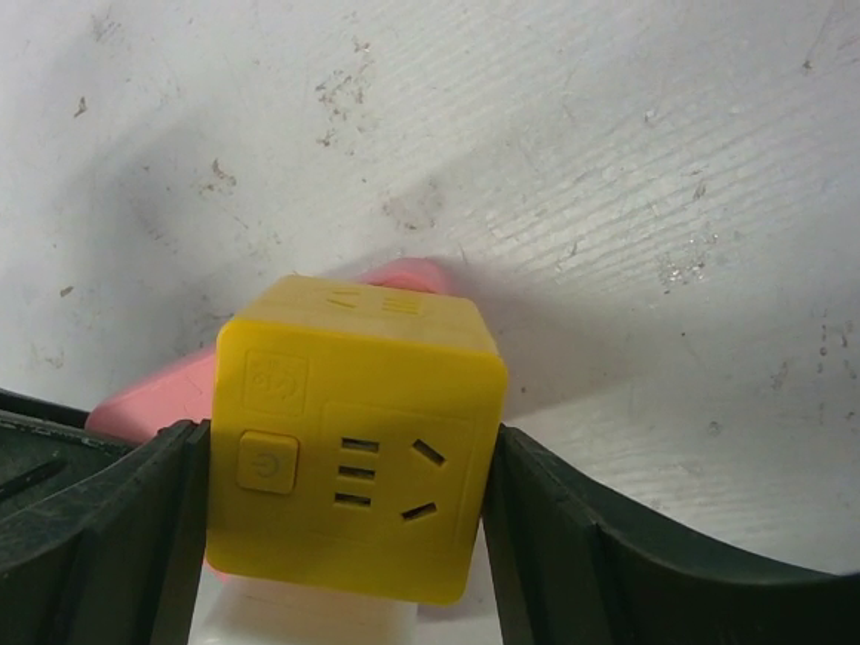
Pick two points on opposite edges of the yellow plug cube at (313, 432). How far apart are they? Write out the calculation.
True size: about 5.7 cm
Opposite edges: (212, 419), (491, 457)
Apparent size = sqrt((491 - 212)^2 + (457 - 419)^2) = 282 px
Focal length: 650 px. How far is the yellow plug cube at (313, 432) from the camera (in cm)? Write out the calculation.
Distance from the camera = focal length * true size / apparent size = 650 * 5.7 / 282 = 13.1 cm
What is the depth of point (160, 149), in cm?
28.3
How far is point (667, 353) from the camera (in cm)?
18.5
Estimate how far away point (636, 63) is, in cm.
17.7
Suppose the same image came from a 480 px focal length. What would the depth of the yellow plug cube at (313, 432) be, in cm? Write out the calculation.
Distance from the camera = focal length * true size / apparent size = 480 * 5.7 / 282 = 9.7 cm
